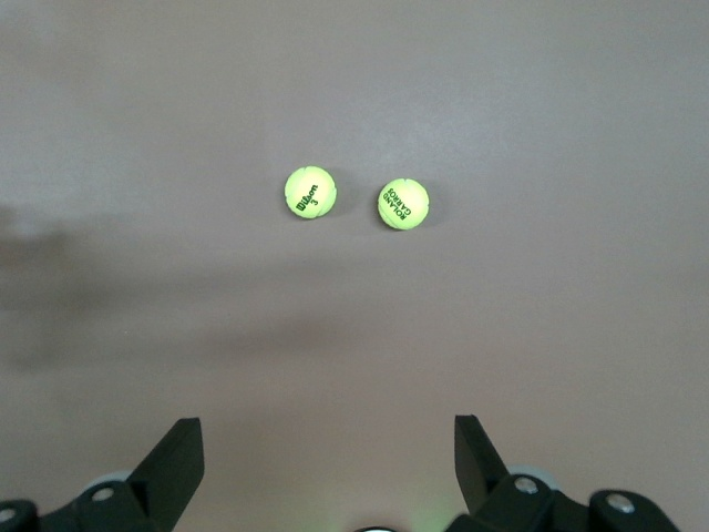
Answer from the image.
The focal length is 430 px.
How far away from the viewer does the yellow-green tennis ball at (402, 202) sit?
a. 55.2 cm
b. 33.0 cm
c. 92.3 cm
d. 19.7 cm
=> a. 55.2 cm
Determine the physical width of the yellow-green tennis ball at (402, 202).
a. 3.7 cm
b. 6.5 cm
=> b. 6.5 cm
